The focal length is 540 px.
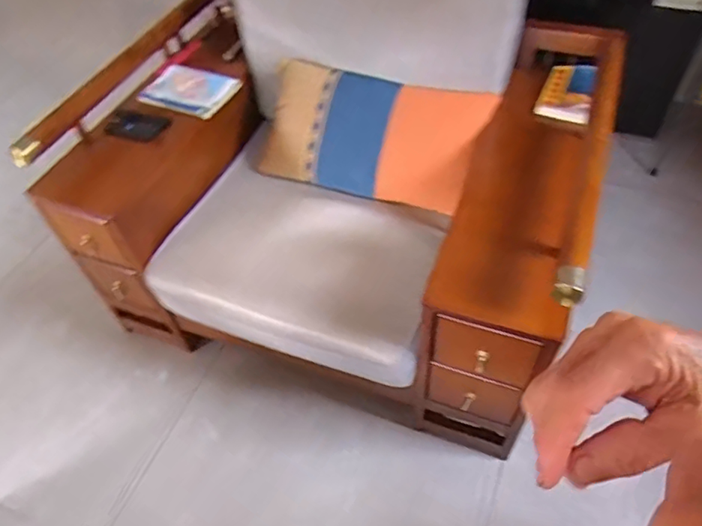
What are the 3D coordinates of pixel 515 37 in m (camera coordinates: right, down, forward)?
(0.344, -0.470, 1.129)

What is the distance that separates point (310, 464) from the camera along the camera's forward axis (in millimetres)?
1337

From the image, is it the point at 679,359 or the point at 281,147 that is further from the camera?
the point at 281,147

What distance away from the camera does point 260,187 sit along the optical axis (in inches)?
51.35

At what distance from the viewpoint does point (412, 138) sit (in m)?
1.339

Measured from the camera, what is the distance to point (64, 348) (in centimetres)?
156.1

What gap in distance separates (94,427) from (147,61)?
98.3 centimetres

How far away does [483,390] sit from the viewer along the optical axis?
3.545 ft

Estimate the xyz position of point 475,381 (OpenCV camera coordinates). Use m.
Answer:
(0.247, 0.233, 1.069)

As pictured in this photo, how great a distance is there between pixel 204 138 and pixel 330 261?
44.4cm

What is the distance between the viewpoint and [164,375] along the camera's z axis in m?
1.503

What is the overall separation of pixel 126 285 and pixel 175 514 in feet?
1.853

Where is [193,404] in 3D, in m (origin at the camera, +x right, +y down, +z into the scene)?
(-0.421, 0.379, 1.442)

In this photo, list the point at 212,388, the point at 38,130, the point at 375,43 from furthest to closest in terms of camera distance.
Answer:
1. the point at 212,388
2. the point at 375,43
3. the point at 38,130

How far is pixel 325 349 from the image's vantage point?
1128mm

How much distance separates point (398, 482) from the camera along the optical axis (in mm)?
1305

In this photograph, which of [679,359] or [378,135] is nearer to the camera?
[679,359]

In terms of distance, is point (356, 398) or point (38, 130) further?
point (356, 398)

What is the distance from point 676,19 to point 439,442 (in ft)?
5.142

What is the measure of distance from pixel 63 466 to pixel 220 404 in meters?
0.419

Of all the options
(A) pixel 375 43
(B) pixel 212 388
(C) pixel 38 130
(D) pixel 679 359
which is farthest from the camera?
(B) pixel 212 388

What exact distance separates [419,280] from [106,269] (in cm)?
76.7

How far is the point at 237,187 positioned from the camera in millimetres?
1261
